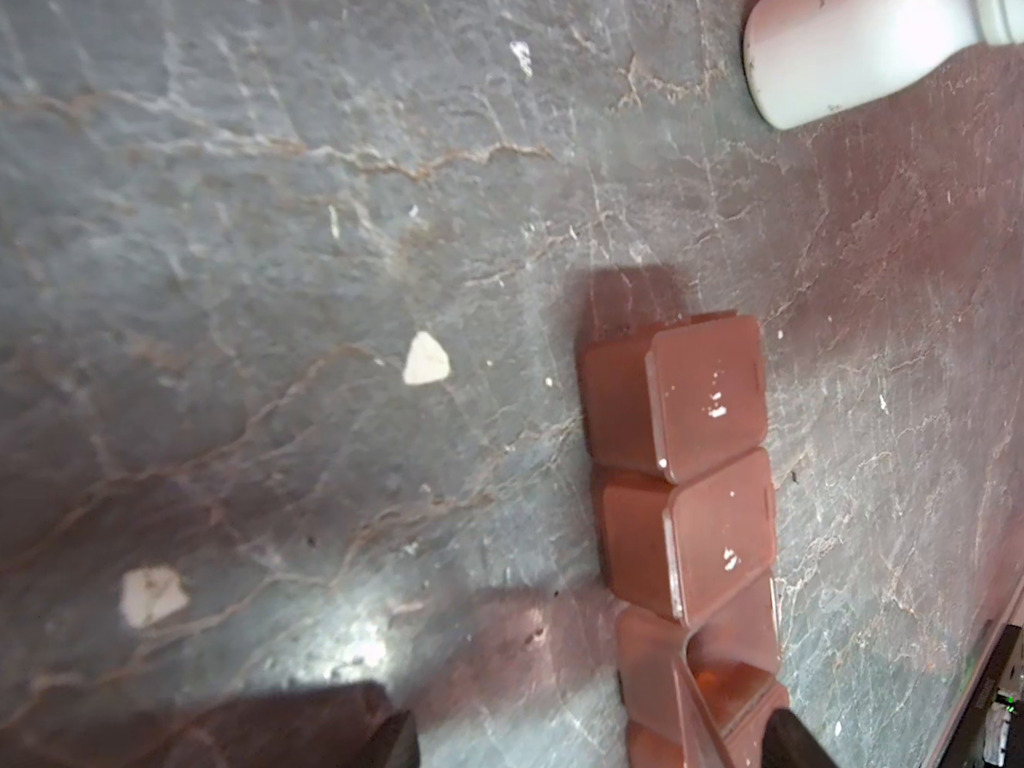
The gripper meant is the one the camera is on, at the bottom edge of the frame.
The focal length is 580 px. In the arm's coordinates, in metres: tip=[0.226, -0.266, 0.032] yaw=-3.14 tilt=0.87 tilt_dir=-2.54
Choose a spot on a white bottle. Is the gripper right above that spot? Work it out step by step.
White bottle: at (906, 10)
Where the gripper would land: (493, 697)
Gap right in the picture: about 0.087 m
Gap up in the picture: about 0.141 m
Picture right, in the arm's axes = (cos(yaw), sin(yaw)) = (cos(-3.14), sin(-3.14)) = (-1.000, -0.002)
Picture up, in the arm's axes = (-sin(yaw), cos(yaw)) = (0.002, -1.000)
Move = gap right * picture right + gap up * picture up = 0.087 * (-1.000, -0.002) + 0.141 * (0.002, -1.000) = (-0.087, -0.141) m
Goal = tip + move = (0.226, -0.266) + (-0.087, -0.141) = (0.139, -0.407) m
Distance to move = sqrt((-0.087)^2 + (-0.141)^2) = 0.166 m
Lined up (within 0.02 m)? 0.166 >= 0.02, so no
